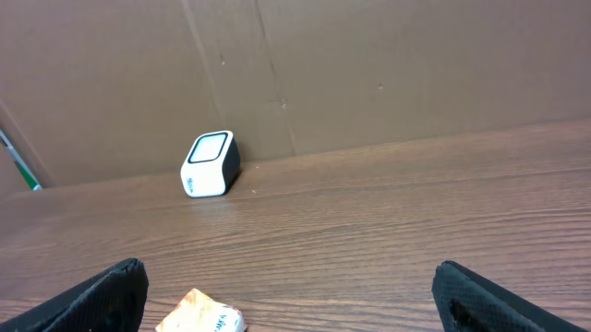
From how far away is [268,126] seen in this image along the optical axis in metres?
0.656

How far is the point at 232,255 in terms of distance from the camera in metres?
0.402

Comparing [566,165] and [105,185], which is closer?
[566,165]

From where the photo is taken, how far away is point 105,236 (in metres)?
0.531

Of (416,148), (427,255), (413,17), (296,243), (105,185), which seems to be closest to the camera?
(427,255)

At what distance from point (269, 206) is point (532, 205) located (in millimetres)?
357

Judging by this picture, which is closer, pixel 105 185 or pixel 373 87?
pixel 373 87

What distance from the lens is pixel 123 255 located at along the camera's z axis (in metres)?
0.463

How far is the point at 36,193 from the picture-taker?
85.2cm

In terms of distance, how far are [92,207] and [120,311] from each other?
71.1 centimetres

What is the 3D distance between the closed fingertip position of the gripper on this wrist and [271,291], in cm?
26.0

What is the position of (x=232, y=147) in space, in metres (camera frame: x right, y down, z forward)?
(-0.122, -0.036, 0.603)

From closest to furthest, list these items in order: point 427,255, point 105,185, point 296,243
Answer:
1. point 427,255
2. point 296,243
3. point 105,185

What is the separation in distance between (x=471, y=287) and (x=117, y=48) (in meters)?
0.761

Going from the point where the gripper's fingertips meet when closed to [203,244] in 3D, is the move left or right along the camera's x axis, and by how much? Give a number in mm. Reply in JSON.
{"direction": "left", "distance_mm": 132}

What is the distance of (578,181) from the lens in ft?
1.237

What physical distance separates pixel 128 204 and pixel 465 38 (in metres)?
0.719

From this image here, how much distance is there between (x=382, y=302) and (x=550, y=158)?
35.7 centimetres

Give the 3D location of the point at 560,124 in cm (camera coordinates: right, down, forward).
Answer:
(46.6, -6.9, 51.6)

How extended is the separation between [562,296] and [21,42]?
40.78 inches

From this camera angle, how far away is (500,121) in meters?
0.555

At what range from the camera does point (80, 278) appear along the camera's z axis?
17.17 inches

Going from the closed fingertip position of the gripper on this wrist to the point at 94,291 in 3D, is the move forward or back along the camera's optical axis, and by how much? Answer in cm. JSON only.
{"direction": "back", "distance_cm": 2.3}

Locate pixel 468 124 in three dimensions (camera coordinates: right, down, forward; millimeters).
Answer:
(337, -76, 570)

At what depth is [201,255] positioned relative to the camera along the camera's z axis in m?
0.418

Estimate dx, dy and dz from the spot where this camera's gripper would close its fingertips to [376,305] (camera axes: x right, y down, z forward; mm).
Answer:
(80, 100, 191)

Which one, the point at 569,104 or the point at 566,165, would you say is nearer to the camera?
the point at 566,165
